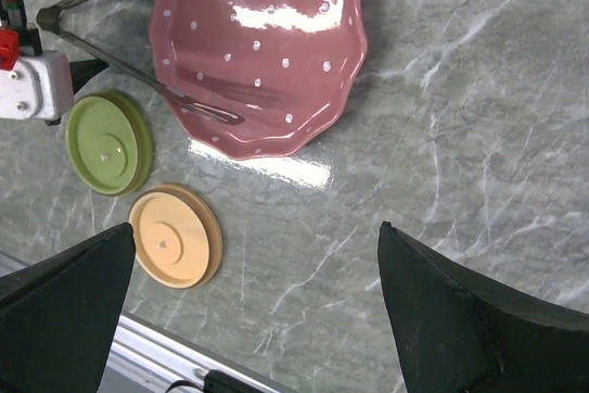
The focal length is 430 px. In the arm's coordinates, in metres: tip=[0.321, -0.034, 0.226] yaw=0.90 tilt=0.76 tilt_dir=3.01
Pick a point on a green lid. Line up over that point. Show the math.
Green lid: pixel (110, 139)
Spot straight below the gripper: (384, 144)
Gap right in the image ≈ -0.281 m
Gap up in the image ≈ -0.012 m
Image right, in the arm's axes = (cos(yaw), sin(yaw)) = (cos(0.90), sin(0.90)) = (0.622, 0.783)
Image up, in the arm's axes = (-sin(yaw), cos(yaw)) = (-0.783, 0.622)
Move = gap right × image right + gap up × image up = -0.281 × (0.622, 0.783) + (-0.012) × (-0.783, 0.622) = (-0.165, -0.227) m
Goal = tip + move = (0.321, -0.034) + (-0.165, -0.227) = (0.156, -0.261) m
Length of the move = √((-0.165)² + (-0.227)²) = 0.281 m
Lined up already (within 0.02 m)? 0.281 ≥ 0.02, so no
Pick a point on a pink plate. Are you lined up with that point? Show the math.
Pink plate: pixel (256, 28)
Spot straight below the gripper: (384, 144)
Gap right in the image ≈ -0.107 m
Gap up in the image ≈ 0.090 m
Image right, in the arm's axes = (cos(yaw), sin(yaw)) = (cos(0.90), sin(0.90)) = (0.622, 0.783)
Image up, in the arm's axes = (-sin(yaw), cos(yaw)) = (-0.783, 0.622)
Move = gap right × image right + gap up × image up = -0.107 × (0.622, 0.783) + 0.090 × (-0.783, 0.622) = (-0.137, -0.028) m
Goal = tip + move = (0.321, -0.034) + (-0.137, -0.028) = (0.184, -0.062) m
Length of the move = √((-0.137)² + (-0.028)²) = 0.140 m
Lined up (within 0.02 m)? 0.140 ≥ 0.02, so no
